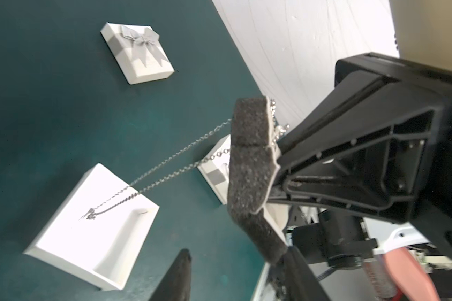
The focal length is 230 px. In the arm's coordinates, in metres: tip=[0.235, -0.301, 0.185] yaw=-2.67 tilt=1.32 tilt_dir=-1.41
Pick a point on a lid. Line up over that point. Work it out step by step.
Lid: pixel (138, 52)
Going straight down, the gripper lands at: (63, 300)
Gap right in the picture ≈ -0.031 m, after correcting for the viewing angle (in raw pixels, the point is right of the landing spot)
Gap up in the picture ≈ 0.257 m
Picture right, in the arm's axes = (cos(yaw), sin(yaw)) = (cos(-2.67), sin(-2.67)) = (-0.891, -0.454)
Picture up, in the arm's axes = (-sin(yaw), cos(yaw)) = (0.454, -0.891)
Move = gap right * picture right + gap up * picture up = -0.031 * (-0.891, -0.454) + 0.257 * (0.454, -0.891) = (0.144, -0.215) m
Target = tip + move = (0.235, -0.301) + (0.144, -0.215) = (0.379, -0.516) m
Distance to move = sqrt(0.144^2 + (-0.215)^2) = 0.259 m
Lined up to begin with (within 0.02 m)? 0.259 >= 0.02, so no
